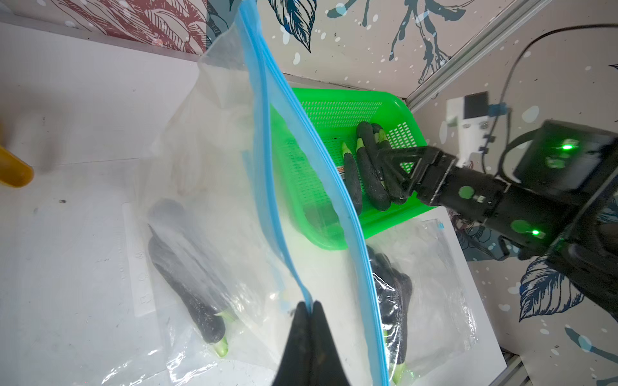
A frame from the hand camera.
<question>Where along the depth axis is the point at (430,322), counting from the camera?</question>
<answer>45.0 cm</answer>
<question>So how far away from us is the point at (536,243) in this picture?</question>
<answer>22.7 cm</answer>
<question>What's the distance from my viewpoint to the point at (74,30)?</question>
<answer>35.9 cm</answer>
<question>The point at (360,179) further away than the point at (150,292)? Write 1 for yes and 0 for no.</question>
<answer>1</answer>
<question>The point at (356,166) vs the point at (379,222), which is nearer the lens?</question>
<answer>The point at (379,222)</answer>
